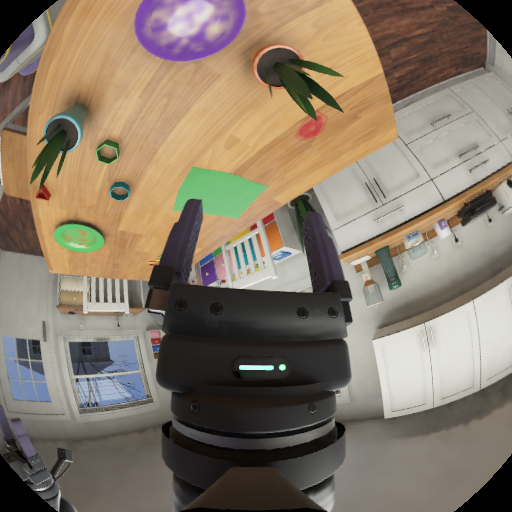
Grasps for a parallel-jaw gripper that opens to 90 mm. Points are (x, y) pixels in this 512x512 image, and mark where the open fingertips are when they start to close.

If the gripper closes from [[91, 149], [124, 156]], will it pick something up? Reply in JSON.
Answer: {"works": true}

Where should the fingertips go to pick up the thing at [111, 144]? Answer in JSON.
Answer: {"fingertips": [[93, 146], [123, 155]]}

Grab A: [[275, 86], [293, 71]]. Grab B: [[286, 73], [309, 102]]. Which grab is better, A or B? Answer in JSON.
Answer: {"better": "B", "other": "finger_hits_object"}

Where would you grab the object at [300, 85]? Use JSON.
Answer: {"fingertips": [[287, 102], [320, 79]]}

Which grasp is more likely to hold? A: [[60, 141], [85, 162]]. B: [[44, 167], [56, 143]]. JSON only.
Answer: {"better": "B", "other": "misses"}

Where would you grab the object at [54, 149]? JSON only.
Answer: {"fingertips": [[33, 140], [66, 172]]}

